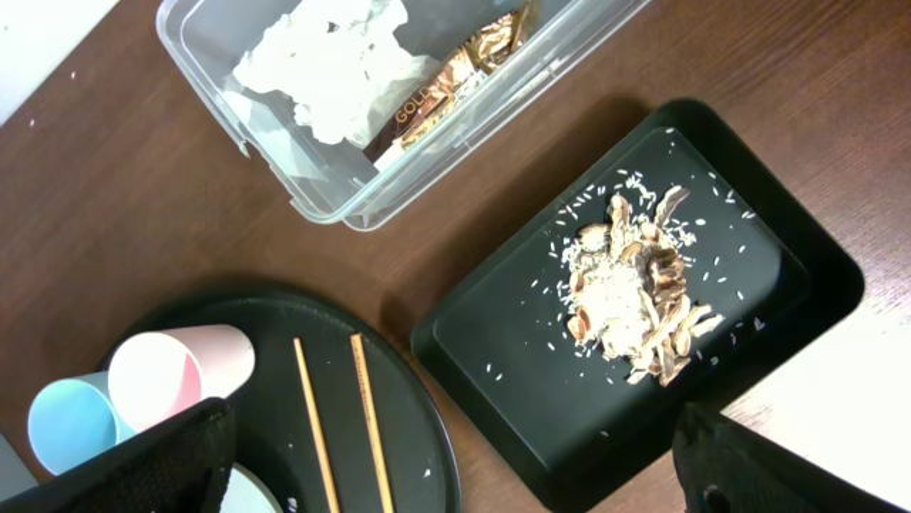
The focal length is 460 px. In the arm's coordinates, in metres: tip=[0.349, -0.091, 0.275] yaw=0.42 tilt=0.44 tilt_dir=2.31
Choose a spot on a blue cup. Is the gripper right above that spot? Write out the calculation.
Blue cup: at (77, 426)
Spot straight below the gripper: (504, 294)
Gap right in the image: about -0.340 m
Gap up in the image: about -0.109 m
Image right, in the arm's axes = (cos(yaw), sin(yaw)) = (cos(0.42), sin(0.42)) = (0.913, 0.408)
Image up, in the arm's axes = (-sin(yaw), cos(yaw)) = (-0.408, 0.913)
Move = gap right * image right + gap up * image up = -0.340 * (0.913, 0.408) + (-0.109) * (-0.408, 0.913) = (-0.266, -0.238) m
Target = tip + move = (0.349, -0.091) + (-0.266, -0.238) = (0.083, -0.329) m
Length of the move = sqrt((-0.266)^2 + (-0.238)^2) = 0.357 m
Lined up (within 0.02 m)? 0.357 >= 0.02, so no
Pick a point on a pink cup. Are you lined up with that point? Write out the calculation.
Pink cup: at (185, 365)
Spot straight below the gripper: (504, 294)
Gap right in the image: about -0.240 m
Gap up in the image: about -0.054 m
Image right, in the arm's axes = (cos(yaw), sin(yaw)) = (cos(0.42), sin(0.42)) = (0.913, 0.408)
Image up, in the arm's axes = (-sin(yaw), cos(yaw)) = (-0.408, 0.913)
Move = gap right * image right + gap up * image up = -0.240 * (0.913, 0.408) + (-0.054) * (-0.408, 0.913) = (-0.197, -0.147) m
Target = tip + move = (0.349, -0.091) + (-0.197, -0.147) = (0.152, -0.238) m
Length of the move = sqrt((-0.197)^2 + (-0.147)^2) = 0.246 m
Lined up (within 0.02 m)? 0.246 >= 0.02, so no
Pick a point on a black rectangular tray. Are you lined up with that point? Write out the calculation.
Black rectangular tray: at (577, 426)
Spot straight below the gripper: (504, 294)
Gap right in the image: about 0.059 m
Gap up in the image: about -0.105 m
Image right, in the arm's axes = (cos(yaw), sin(yaw)) = (cos(0.42), sin(0.42)) = (0.913, 0.408)
Image up, in the arm's axes = (-sin(yaw), cos(yaw)) = (-0.408, 0.913)
Move = gap right * image right + gap up * image up = 0.059 * (0.913, 0.408) + (-0.105) * (-0.408, 0.913) = (0.097, -0.072) m
Target = tip + move = (0.349, -0.091) + (0.097, -0.072) = (0.446, -0.163) m
Length of the move = sqrt(0.097^2 + (-0.072)^2) = 0.121 m
Lined up (within 0.02 m)? 0.121 >= 0.02, so no
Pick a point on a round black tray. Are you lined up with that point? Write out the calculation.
Round black tray: at (276, 314)
Spot straight below the gripper: (504, 294)
Gap right in the image: about -0.196 m
Gap up in the image: about -0.021 m
Image right, in the arm's axes = (cos(yaw), sin(yaw)) = (cos(0.42), sin(0.42)) = (0.913, 0.408)
Image up, in the arm's axes = (-sin(yaw), cos(yaw)) = (-0.408, 0.913)
Move = gap right * image right + gap up * image up = -0.196 * (0.913, 0.408) + (-0.021) * (-0.408, 0.913) = (-0.170, -0.099) m
Target = tip + move = (0.349, -0.091) + (-0.170, -0.099) = (0.179, -0.190) m
Length of the move = sqrt((-0.170)^2 + (-0.099)^2) = 0.197 m
Lined up (within 0.02 m)? 0.197 >= 0.02, so no
